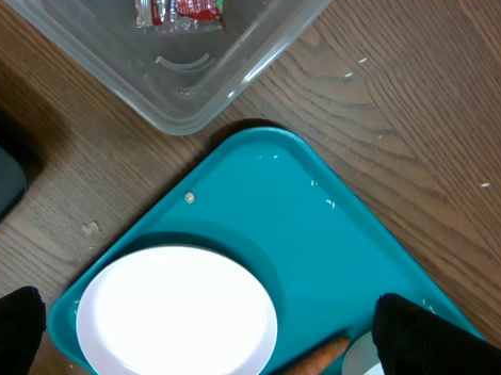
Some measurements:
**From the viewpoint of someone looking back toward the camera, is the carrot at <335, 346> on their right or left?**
Left

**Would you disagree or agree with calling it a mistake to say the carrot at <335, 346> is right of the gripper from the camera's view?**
Disagree

